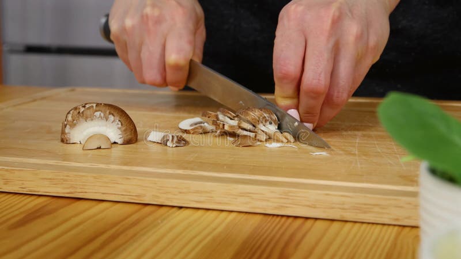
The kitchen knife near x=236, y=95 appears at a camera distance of 0.653 m.
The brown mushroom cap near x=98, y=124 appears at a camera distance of 0.583 m.
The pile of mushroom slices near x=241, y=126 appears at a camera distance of 0.604 m.
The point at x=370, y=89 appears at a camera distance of 0.847 m.
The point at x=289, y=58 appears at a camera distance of 0.604 m.
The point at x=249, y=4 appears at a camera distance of 0.863 m.
